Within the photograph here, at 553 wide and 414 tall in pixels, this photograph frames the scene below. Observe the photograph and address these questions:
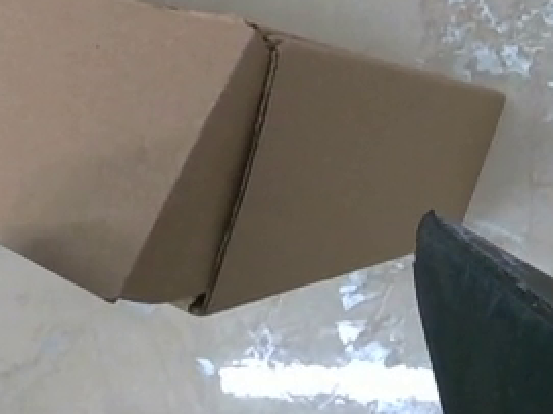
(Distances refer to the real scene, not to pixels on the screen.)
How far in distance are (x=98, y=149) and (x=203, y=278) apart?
0.033 m

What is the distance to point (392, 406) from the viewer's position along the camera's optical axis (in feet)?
1.121

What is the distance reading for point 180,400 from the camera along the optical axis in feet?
1.290

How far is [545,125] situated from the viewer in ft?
1.004

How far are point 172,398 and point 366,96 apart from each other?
0.806 feet

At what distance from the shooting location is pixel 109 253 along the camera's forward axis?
0.146m

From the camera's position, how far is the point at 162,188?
14.5 centimetres

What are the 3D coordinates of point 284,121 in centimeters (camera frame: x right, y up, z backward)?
(0.1, 1.8, -16.5)

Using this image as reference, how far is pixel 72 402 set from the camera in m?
0.428

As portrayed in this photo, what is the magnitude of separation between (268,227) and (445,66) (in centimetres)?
17.2

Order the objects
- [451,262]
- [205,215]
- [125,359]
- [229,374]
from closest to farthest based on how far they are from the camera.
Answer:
[451,262], [205,215], [229,374], [125,359]

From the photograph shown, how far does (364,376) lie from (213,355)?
76 millimetres

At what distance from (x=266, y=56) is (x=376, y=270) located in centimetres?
20.2

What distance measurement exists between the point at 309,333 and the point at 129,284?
0.223m

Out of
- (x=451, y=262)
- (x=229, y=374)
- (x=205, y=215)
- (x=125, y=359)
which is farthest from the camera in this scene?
(x=125, y=359)

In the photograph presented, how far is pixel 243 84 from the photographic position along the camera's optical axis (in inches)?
5.89

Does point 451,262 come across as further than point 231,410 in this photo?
No

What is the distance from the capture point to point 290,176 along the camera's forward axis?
17.6cm

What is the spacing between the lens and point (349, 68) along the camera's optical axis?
0.596 ft

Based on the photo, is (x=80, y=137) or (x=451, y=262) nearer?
(x=451, y=262)

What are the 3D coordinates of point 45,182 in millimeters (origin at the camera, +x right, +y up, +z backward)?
(-46, 5, -158)

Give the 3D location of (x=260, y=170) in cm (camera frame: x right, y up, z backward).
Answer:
(-0.4, 0.8, -16.4)

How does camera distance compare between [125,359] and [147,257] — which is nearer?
[147,257]
